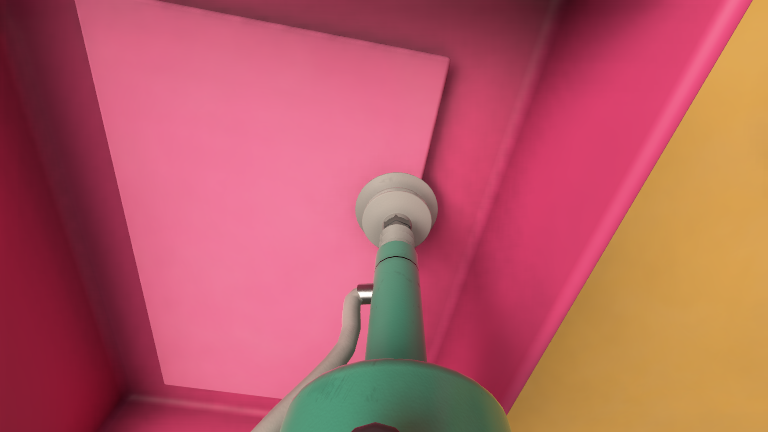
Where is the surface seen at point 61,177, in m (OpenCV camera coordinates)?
(-0.182, -0.022, 0.181)

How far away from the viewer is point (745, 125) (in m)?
0.168

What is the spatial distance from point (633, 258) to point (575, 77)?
148 millimetres

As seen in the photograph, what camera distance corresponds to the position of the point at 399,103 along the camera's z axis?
149 millimetres

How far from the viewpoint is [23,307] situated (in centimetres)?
17.6

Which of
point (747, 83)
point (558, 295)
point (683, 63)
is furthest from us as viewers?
point (747, 83)

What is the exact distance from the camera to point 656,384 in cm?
26.5

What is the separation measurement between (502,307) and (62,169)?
246 millimetres

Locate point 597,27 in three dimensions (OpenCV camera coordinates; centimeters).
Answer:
(7.5, -6.6, 11.2)

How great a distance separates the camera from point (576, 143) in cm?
11.3

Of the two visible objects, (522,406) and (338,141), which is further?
(522,406)

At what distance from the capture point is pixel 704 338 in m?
0.240

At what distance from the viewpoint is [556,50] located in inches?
5.41

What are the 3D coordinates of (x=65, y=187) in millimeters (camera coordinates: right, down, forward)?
(-183, -16, 184)

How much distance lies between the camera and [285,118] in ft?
0.503

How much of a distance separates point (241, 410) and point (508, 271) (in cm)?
26.4

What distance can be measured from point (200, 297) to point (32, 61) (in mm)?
146

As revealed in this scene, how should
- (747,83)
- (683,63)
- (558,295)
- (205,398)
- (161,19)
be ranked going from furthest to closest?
(205,398) → (747,83) → (161,19) → (558,295) → (683,63)

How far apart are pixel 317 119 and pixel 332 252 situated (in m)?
0.076

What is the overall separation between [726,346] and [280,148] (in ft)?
1.141

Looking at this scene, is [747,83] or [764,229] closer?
[747,83]

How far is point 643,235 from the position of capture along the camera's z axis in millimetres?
200

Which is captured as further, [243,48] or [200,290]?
[200,290]
